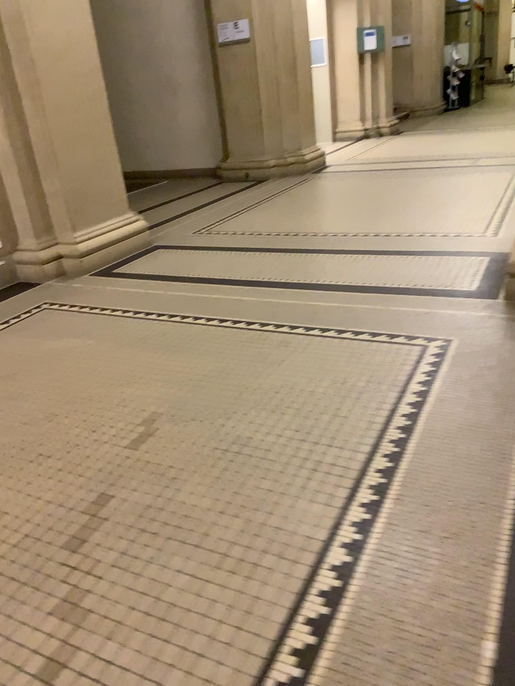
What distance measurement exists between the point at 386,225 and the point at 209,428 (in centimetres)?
284

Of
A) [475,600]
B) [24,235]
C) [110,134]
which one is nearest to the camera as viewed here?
[475,600]

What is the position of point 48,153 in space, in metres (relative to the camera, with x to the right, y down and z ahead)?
(-1.40, -1.23, 3.84)

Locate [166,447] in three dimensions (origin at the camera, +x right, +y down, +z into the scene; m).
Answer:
(-0.30, 0.38, 1.92)

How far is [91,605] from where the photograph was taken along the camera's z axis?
4.42ft

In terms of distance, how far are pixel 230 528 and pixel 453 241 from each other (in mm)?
2877

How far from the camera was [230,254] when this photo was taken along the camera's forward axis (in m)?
4.11

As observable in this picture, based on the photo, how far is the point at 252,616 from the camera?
4.17ft

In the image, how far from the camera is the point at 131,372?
2.49 metres

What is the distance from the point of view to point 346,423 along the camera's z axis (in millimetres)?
1938

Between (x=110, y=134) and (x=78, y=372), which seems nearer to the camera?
(x=78, y=372)

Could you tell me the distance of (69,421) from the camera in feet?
7.08

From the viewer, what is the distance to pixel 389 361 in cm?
232

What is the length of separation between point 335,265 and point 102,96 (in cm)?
201

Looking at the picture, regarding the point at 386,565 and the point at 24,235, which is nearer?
the point at 386,565

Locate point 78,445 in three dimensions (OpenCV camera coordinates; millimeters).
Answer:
(-626, 384, 1999)

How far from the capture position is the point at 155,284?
11.9ft

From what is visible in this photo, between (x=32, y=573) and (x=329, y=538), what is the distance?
2.53ft

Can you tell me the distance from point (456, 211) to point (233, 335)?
2626 mm

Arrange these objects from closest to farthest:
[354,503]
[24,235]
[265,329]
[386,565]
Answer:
[386,565] < [354,503] < [265,329] < [24,235]

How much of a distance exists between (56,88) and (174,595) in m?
3.51

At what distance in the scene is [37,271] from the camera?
399 cm

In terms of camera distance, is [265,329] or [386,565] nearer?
[386,565]
